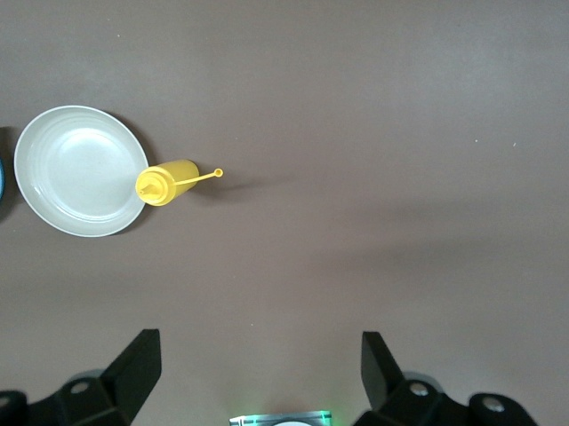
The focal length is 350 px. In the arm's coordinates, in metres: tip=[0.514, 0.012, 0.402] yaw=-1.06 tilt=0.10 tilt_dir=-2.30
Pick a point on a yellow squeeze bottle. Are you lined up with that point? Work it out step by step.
Yellow squeeze bottle: at (164, 181)
Going straight down, the gripper lands at: (269, 200)
Offset right in the picture ≈ -0.119 m
Offset up in the picture ≈ 0.050 m
Picture right, in the arm's axes = (cos(yaw), sin(yaw)) = (cos(-1.06), sin(-1.06)) = (0.489, -0.872)
Picture up, in the arm's axes = (-sin(yaw), cos(yaw)) = (0.872, 0.489)
Move = offset right * picture right + offset up * picture up = -0.119 * (0.489, -0.872) + 0.050 * (0.872, 0.489) = (-0.015, 0.128) m
Target = tip + move = (0.514, 0.012) + (-0.015, 0.128) = (0.499, 0.140) m
Length of the move = sqrt((-0.015)^2 + 0.128^2) = 0.129 m
Lined up (within 0.02 m)? 0.129 >= 0.02, so no
